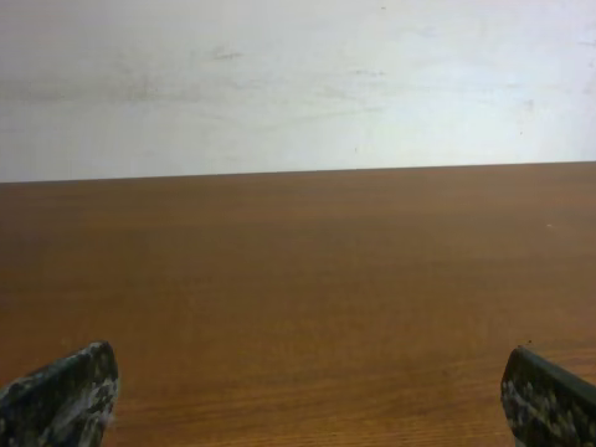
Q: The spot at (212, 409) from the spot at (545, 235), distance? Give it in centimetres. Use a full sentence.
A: The direct distance between the spot at (212, 409) and the spot at (545, 235) works out to 40.9 cm.
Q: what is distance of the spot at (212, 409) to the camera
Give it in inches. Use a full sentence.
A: The estimated depth of the spot at (212, 409) from the camera is 10.9 in.
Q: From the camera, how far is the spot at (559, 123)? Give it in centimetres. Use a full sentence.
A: The spot at (559, 123) has a depth from the camera of 61.4 cm.
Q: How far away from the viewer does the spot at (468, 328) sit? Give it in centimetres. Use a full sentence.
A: The spot at (468, 328) has a depth from the camera of 33.4 cm.
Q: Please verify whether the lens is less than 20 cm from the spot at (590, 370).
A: no
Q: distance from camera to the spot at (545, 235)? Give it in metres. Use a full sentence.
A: The camera is separated from the spot at (545, 235) by 0.457 m.
